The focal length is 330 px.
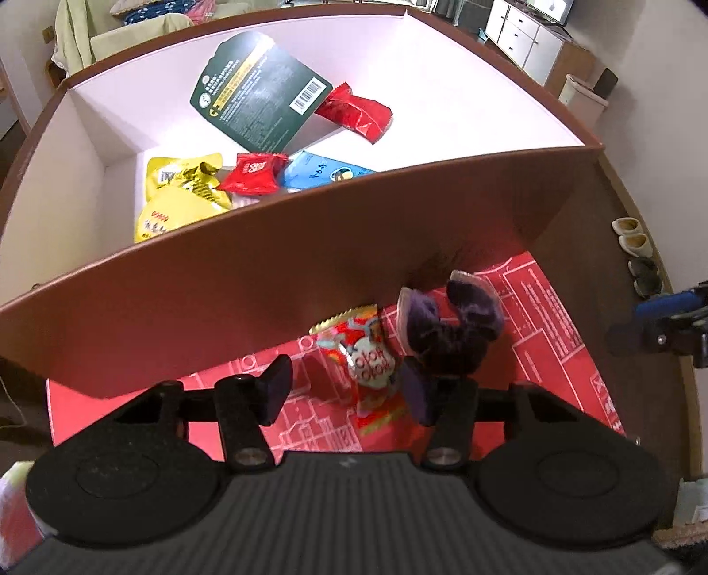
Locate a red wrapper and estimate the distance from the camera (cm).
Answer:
[354, 110], 28.2 cm

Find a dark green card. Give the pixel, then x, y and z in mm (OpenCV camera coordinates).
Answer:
[261, 92], at (-73, -159, 239)

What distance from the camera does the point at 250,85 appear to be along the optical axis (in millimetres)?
236

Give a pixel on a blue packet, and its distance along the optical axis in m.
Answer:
[327, 173], 0.254 m

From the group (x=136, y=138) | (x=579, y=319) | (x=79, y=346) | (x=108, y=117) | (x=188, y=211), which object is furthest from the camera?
(x=579, y=319)

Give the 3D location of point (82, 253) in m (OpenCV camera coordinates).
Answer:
(-0.203, -0.021, 0.192)

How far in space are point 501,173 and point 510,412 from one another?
100mm

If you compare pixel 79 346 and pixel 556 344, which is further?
pixel 556 344

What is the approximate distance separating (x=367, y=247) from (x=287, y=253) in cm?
3.6

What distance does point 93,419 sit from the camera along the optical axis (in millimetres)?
158

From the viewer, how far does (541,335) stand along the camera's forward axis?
8.26 inches

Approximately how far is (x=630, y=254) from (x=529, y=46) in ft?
5.63

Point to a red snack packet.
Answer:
[369, 362]

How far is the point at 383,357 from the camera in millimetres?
178

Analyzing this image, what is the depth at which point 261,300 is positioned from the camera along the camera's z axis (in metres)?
0.14

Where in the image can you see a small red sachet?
(254,173)

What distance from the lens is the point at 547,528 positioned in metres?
0.04

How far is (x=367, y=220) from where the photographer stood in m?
0.12

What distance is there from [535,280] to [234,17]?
33.8cm

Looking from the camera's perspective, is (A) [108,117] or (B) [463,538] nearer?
(B) [463,538]

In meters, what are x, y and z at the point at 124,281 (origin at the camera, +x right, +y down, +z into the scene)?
(-0.074, 0.000, 0.091)

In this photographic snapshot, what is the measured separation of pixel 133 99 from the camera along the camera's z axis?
8.76 inches

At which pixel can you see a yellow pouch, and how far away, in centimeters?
(176,199), 19.4 centimeters
